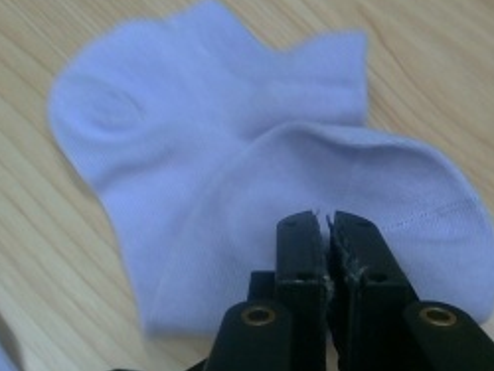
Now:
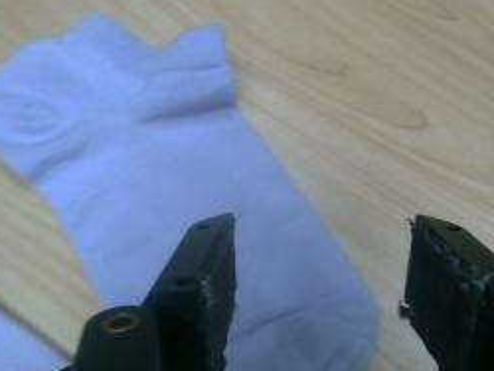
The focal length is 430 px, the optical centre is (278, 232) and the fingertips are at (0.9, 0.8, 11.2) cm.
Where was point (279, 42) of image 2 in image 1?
[487, 129]
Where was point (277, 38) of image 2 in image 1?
[484, 124]
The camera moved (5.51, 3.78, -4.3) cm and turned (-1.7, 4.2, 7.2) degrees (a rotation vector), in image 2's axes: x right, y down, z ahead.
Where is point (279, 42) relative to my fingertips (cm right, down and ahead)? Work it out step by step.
Same point in image 1: (487, 129)
Lens distortion: small
With the camera's turn undone = (487, 129) rotated by (1.7, -4.2, -7.2) degrees = (436, 96)
Disparity in x = 436 - 279 = 157 px
Pixels from centre = 436 - 278 = 158 px
Depth = (focal length * move right - pixels from centre * move ahead) / disparity = (430 * 5.51 - 158 * (-4.3)) / 157 = (2369.3 - (-679.4)) / 157 = 3048.7 / 157 = 19.4 cm
Right of the camera = (x - centre x) * depth / focal length = (279 - 278) * 19.4 / 430 = 0.0 cm
Down from the camera = (y - centre y) * depth / focal length = (42 - 232) * 19.4 / 430 = -8.6 cm
Offset = (right, down, depth) - fingertips = (0.0, -8.6, 19.4) - (0.9, 0.8, 11.2) = (-0.9, -9.4, 8.2) cm
Would closing now pinch that exact spot? no
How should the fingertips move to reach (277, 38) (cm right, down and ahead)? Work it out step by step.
Same point in image 1: (484, 124)
Lens distortion: small
With the camera's turn undone = (484, 124) rotated by (1.7, -4.2, -7.2) degrees = (433, 91)
Disparity in x = 433 - 277 = 156 px
Pixels from centre = 433 - 278 = 155 px
Depth = (focal length * move right - pixels from centre * move ahead) / disparity = (430 * 5.51 - 155 * (-4.3)) / 156 = (2369.3 - (-666.5)) / 156 = 3035.8 / 156 = 19.5 cm
Right of the camera = (x - centre x) * depth / focal length = (277 - 278) * 19.5 / 430 = 0.0 cm
Down from the camera = (y - centre y) * depth / focal length = (38 - 232) * 19.5 / 430 = -8.8 cm
Offset = (right, down, depth) - fingertips = (0.0, -8.8, 19.5) - (0.9, 0.8, 11.2) = (-0.9, -9.6, 8.3) cm
Would closing now pinch that exact spot? no
